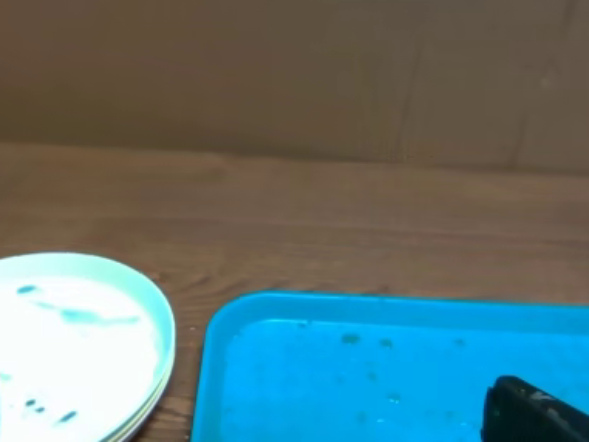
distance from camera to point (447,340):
354 millimetres
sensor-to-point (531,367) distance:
340 millimetres
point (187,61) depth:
564 millimetres
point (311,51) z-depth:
559 millimetres
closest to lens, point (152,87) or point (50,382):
Point (50,382)
